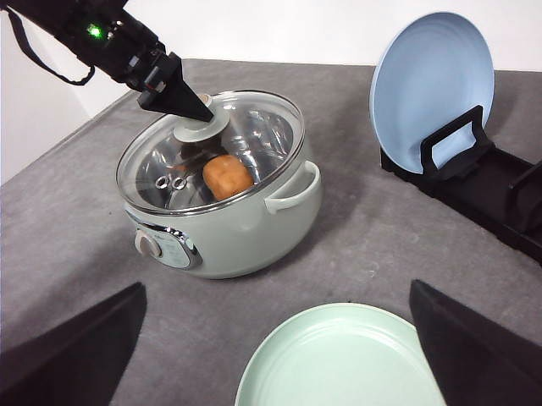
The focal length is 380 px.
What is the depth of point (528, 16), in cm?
61.3
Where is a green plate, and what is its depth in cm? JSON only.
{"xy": [339, 359], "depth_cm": 38.0}
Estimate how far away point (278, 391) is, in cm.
37.2
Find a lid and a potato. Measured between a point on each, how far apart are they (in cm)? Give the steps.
Lid: pixel (229, 148), depth ≈ 55.6 cm
Potato: pixel (227, 177), depth ≈ 48.6 cm
Gap across the image ≈ 4.7 cm
Depth gap = 55.6 - 48.6 = 7.0 cm
Distance = sqrt(gap across the image^2 + depth gap^2) = sqrt(4.7^2 + 7.0^2) = 8.4 cm
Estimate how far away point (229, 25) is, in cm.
92.6
